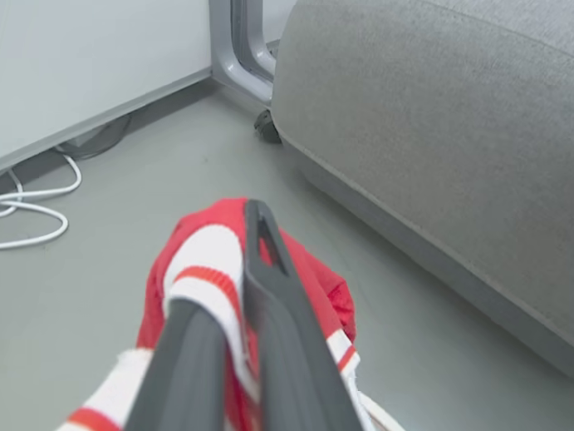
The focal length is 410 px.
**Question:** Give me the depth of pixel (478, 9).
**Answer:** roughly 34.0 cm

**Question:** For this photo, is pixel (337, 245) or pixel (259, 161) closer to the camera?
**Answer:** pixel (337, 245)

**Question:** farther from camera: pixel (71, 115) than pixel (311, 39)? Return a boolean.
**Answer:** true

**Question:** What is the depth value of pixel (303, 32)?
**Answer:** roughly 45.2 cm

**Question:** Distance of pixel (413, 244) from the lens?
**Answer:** roughly 48.9 cm

